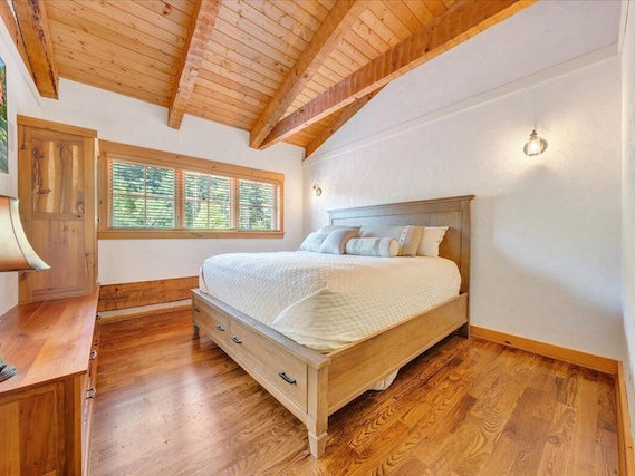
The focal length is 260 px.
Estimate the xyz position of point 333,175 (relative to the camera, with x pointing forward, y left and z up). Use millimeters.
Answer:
(4241, -244, 1021)

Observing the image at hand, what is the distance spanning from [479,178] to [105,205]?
13.6 ft

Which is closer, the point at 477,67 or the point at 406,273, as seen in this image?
the point at 406,273

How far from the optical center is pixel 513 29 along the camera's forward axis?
2.47 metres

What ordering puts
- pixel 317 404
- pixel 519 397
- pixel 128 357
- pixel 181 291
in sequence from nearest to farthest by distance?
pixel 317 404 → pixel 519 397 → pixel 128 357 → pixel 181 291

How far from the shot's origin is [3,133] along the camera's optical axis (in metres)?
1.41

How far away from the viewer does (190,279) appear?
3.55 m

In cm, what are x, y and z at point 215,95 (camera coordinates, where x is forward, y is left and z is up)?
(333, 133, 186)

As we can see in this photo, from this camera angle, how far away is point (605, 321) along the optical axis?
2.00 meters

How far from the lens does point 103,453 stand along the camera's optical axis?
1198 millimetres

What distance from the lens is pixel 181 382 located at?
177 centimetres

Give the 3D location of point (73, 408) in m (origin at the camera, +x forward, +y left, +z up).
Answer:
(0.86, 0.84, -0.58)

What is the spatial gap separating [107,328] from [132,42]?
118 inches

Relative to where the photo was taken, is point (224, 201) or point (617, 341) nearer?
point (617, 341)

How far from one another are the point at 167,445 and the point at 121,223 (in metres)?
2.74

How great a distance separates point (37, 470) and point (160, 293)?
9.00 feet

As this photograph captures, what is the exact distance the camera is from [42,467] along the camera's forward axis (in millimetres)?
814

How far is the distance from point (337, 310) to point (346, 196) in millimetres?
2886

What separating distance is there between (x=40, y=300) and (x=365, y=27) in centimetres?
382

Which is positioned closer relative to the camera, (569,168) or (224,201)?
(569,168)

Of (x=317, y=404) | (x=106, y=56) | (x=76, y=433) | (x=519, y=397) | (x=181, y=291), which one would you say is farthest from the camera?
(x=181, y=291)

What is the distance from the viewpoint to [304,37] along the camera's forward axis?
276 centimetres

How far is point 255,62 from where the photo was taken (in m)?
3.02
